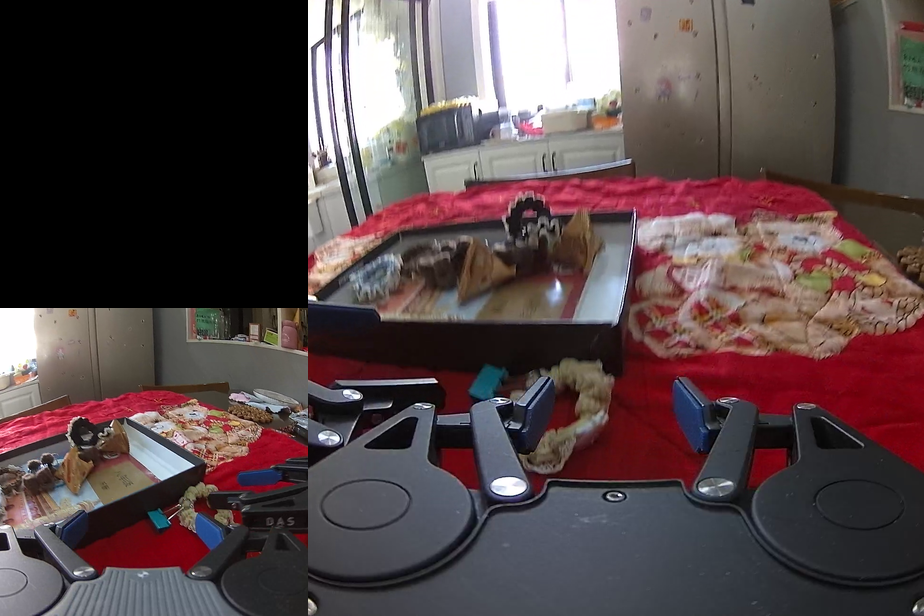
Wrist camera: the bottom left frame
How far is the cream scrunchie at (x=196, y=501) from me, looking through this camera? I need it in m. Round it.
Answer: Maybe 0.24 meters.
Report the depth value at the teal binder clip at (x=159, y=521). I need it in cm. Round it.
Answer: The depth is 21 centimeters.
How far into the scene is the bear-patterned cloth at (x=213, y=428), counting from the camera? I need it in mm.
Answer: Estimated at 439 millimeters.
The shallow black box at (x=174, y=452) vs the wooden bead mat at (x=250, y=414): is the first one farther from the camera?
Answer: no
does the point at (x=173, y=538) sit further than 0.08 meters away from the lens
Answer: yes
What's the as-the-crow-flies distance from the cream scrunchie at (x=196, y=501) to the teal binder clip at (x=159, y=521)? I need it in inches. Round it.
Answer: Looks like 2 inches.
